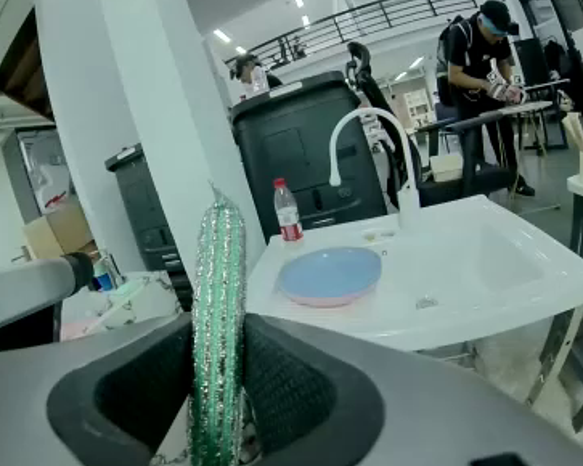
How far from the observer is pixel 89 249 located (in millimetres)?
1117

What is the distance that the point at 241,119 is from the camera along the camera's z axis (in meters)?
0.947

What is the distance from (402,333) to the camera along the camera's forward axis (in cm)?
40.9

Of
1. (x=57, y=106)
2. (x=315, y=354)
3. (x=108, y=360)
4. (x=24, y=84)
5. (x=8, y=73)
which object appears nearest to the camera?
(x=108, y=360)

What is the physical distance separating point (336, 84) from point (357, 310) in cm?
85.0

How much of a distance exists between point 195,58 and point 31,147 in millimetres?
1944

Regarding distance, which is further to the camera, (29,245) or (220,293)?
(29,245)

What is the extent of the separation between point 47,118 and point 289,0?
20.022 feet

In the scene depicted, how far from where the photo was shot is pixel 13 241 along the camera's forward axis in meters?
1.860

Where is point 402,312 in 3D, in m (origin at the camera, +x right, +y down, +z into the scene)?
(0.207, 0.147, 0.454)

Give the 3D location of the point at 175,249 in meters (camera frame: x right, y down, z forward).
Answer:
(-0.561, 0.097, 1.108)

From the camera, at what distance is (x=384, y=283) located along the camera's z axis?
554 mm

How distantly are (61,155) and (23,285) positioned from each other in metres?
2.466

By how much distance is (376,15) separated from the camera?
183.44 inches

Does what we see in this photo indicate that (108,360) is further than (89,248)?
No

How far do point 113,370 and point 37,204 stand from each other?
2318 millimetres

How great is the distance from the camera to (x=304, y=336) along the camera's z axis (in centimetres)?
8.9

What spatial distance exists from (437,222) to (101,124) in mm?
1655

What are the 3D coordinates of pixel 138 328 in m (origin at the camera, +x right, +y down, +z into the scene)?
(-0.055, 0.039, 0.078)

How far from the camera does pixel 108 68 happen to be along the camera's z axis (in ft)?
3.189

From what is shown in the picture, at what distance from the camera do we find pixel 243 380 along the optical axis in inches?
4.12

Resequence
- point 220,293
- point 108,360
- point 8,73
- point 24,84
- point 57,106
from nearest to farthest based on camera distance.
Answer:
point 108,360 < point 220,293 < point 57,106 < point 8,73 < point 24,84

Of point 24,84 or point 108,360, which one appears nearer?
point 108,360
